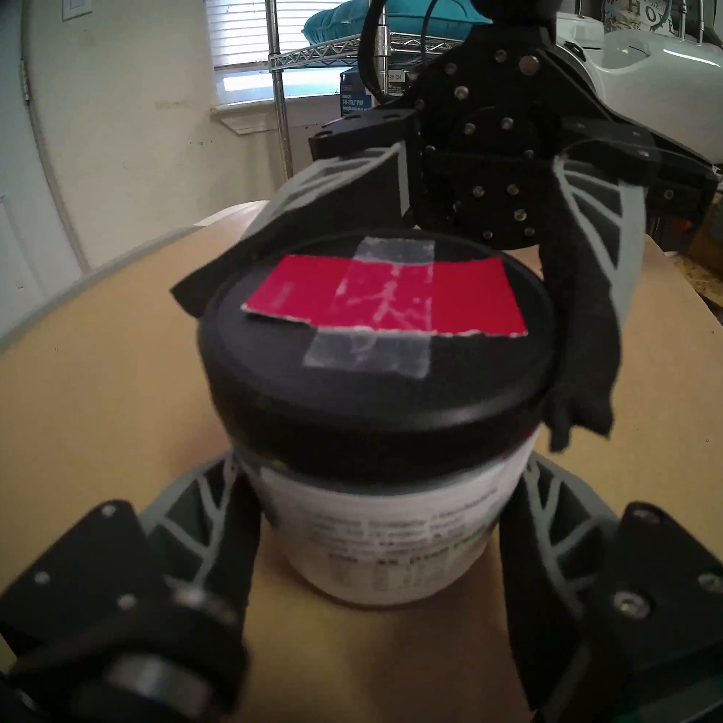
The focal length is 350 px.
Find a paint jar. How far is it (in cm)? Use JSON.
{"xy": [383, 428], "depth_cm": 5.1}
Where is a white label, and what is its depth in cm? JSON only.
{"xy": [367, 548], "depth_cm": 7.0}
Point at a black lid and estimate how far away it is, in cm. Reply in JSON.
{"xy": [325, 422], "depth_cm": 5.3}
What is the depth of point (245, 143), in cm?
81.7
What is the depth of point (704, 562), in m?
0.052
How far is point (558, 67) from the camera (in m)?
0.102
